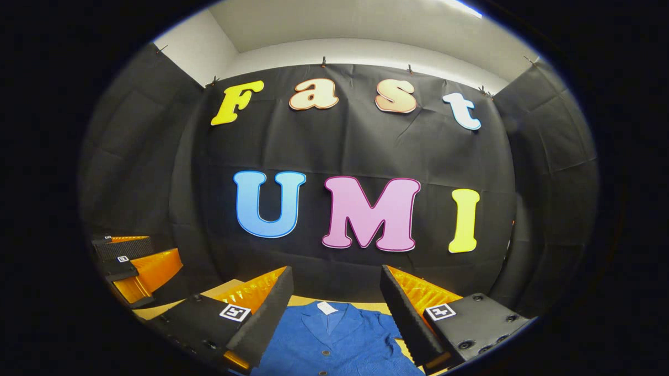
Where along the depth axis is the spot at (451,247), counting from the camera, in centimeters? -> 59.9
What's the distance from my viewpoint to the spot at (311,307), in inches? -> 22.7
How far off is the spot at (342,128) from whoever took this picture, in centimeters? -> 73.5
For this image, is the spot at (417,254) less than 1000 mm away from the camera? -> Yes.
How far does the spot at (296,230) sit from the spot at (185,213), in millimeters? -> 614
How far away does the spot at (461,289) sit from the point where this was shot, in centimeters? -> 56.5
